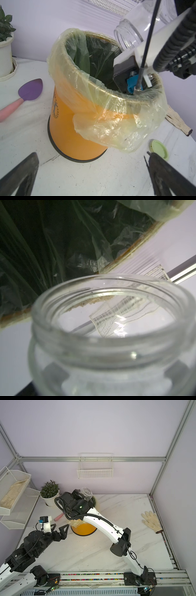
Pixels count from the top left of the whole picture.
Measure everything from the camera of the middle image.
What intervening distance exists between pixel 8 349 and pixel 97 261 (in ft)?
2.004

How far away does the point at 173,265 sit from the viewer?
35.3cm

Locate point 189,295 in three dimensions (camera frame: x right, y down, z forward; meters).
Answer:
(0.305, -0.007, 0.322)

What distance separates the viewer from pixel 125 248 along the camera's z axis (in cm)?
16.7

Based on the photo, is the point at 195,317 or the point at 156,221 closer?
the point at 156,221

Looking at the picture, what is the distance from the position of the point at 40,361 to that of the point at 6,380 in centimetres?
62.6

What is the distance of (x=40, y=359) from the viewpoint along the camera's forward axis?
7.7 centimetres

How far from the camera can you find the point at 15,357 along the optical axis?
0.568m

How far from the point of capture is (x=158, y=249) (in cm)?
37.5

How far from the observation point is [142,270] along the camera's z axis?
416 millimetres

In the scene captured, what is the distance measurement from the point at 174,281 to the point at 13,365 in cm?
74.0

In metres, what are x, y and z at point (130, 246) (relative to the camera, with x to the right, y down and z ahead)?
(0.051, -0.075, 0.164)

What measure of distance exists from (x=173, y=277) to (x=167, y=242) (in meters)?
0.124

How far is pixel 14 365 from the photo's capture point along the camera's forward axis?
55.7 cm

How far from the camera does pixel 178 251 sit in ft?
1.116
